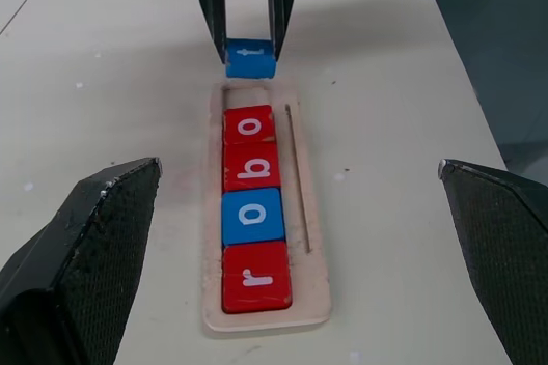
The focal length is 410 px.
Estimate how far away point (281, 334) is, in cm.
18.0
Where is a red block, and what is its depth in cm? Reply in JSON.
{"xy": [255, 269], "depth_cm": 19.1}
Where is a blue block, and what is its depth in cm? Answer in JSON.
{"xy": [253, 218], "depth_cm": 20.8}
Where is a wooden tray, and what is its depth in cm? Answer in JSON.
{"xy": [310, 306], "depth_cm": 18.2}
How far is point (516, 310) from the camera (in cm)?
7.3
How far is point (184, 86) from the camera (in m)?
0.289
